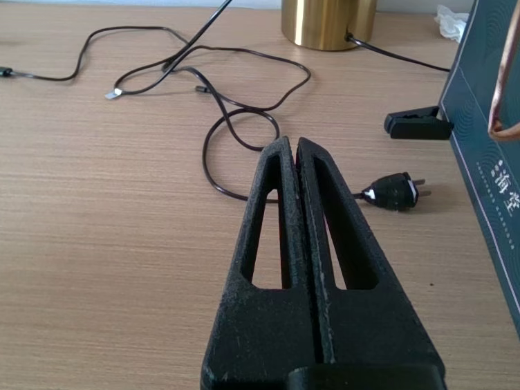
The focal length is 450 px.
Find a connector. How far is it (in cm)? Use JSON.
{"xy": [394, 194], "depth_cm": 37.0}
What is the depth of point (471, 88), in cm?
40.7
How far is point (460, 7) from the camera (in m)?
0.629
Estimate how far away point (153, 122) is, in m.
0.467
